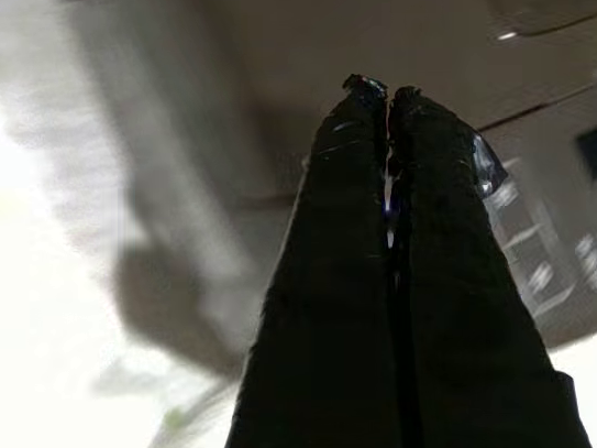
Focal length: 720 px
the depth at the spot at pixel (98, 351)? (Unit: centimetres) Answer in a sentence. -> The picture puts the spot at pixel (98, 351) at a depth of 37.0 cm.
Give me the depth of the spot at pixel (540, 209). (Unit: centimetres) Answer in a sentence. -> The spot at pixel (540, 209) appears at a camera distance of 24.0 cm.
What's the camera depth reading for the spot at pixel (564, 28)? (Unit: centimetres) Answer in a sentence. -> The spot at pixel (564, 28) is at a depth of 25.9 cm.
What's the distance from my viewpoint to the spot at pixel (66, 221)? (Unit: centimetres) Answer in a sentence. -> The spot at pixel (66, 221) is at a depth of 38.4 cm.
